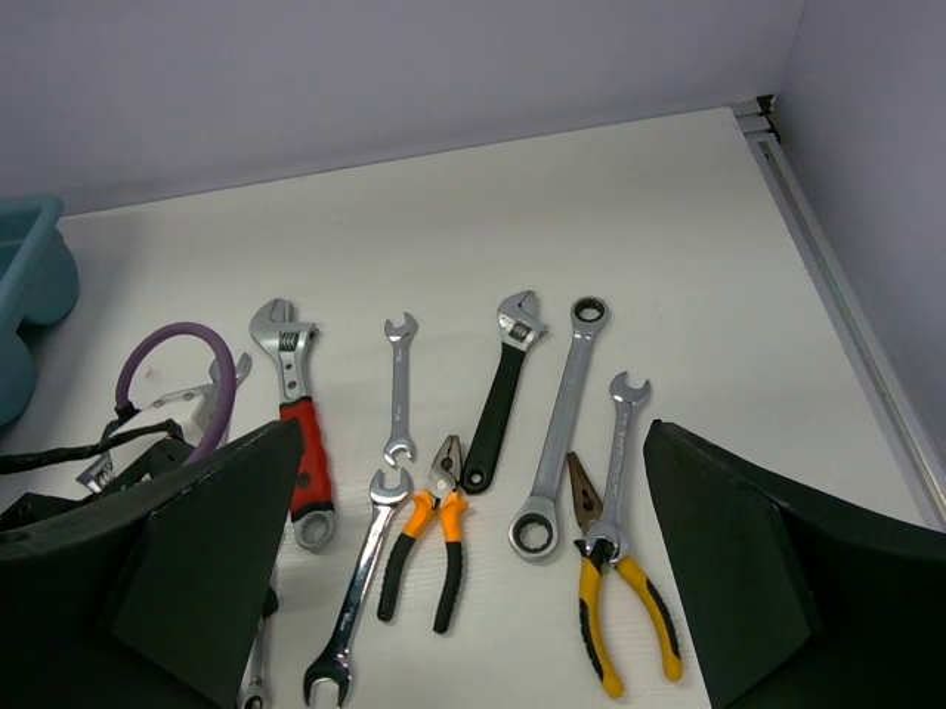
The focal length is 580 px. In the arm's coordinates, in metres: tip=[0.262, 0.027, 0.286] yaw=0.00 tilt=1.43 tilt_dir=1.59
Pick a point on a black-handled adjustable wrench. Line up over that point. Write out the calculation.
Black-handled adjustable wrench: at (500, 392)
Going straight down, the gripper lands at: (542, 612)
Error right in the picture ≈ -0.024 m
Error up in the picture ≈ 0.167 m
Picture right, in the arm's axes = (cos(yaw), sin(yaw)) = (cos(0.00), sin(0.00)) = (1.000, 0.000)
Picture up, in the arm's axes = (-sin(yaw), cos(yaw)) = (0.000, 1.000)
Move = error right × picture right + error up × picture up = -0.024 × (1.000, 0.000) + 0.167 × (0.000, 1.000) = (-0.024, 0.167) m
Goal = tip + move = (0.262, 0.027) + (-0.024, 0.167) = (0.238, 0.194) m
Distance to move = √((-0.024)² + 0.167²) = 0.169 m
Lined up before the move (within 0.02 m)? 0.169 ≥ 0.02, so no
